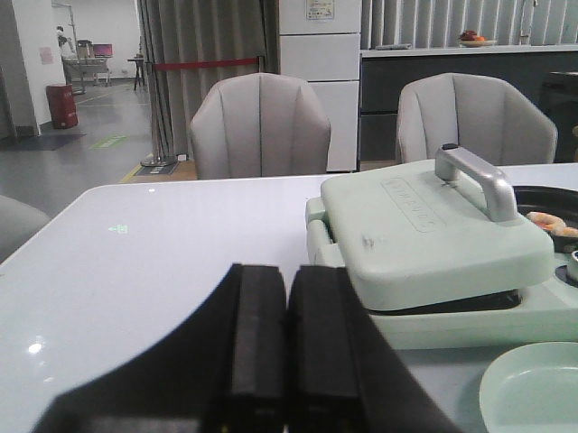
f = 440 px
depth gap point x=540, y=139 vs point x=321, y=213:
81cm.
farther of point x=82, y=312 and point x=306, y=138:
Point x=306, y=138.
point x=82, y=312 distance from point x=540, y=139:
131cm.
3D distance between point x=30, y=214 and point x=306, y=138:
99cm.
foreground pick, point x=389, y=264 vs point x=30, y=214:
Point x=389, y=264.
